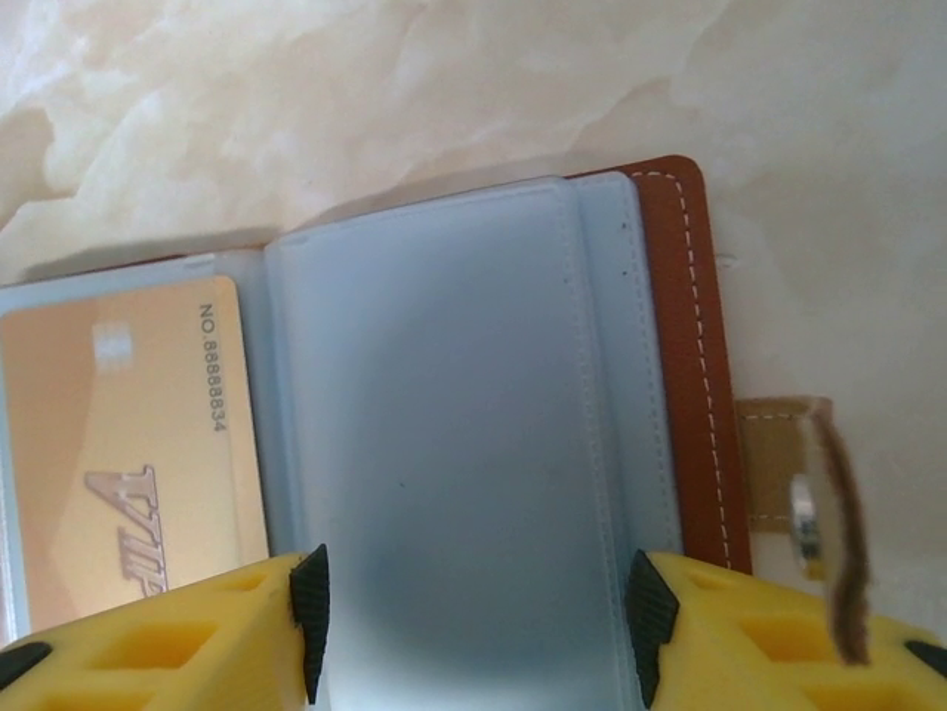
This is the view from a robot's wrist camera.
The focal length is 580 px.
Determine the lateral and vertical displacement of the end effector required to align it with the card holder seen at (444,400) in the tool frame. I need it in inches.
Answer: left: 0.2, up: 0.9
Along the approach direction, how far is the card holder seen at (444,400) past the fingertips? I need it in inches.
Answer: 0.7
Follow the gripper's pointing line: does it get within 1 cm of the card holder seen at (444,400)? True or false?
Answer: false
